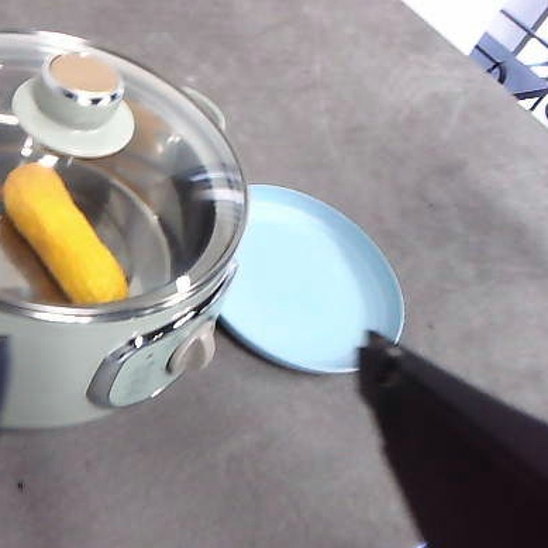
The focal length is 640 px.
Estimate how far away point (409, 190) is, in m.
0.722
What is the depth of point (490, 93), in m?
0.963
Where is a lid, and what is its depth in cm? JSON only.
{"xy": [42, 168], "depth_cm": 45.1}
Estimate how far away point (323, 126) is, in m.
0.759
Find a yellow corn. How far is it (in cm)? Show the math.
Pixel: (65, 234)
Opposite edges: (37, 256), (88, 221)
Apparent size = sqrt((88 - 37)^2 + (256 - 221)^2) = 62 px
Physical size ≈ 4.0 cm
Distance from the camera = focal length * physical size / apparent size = 640 * 4.0 / 62 = 41.3 cm
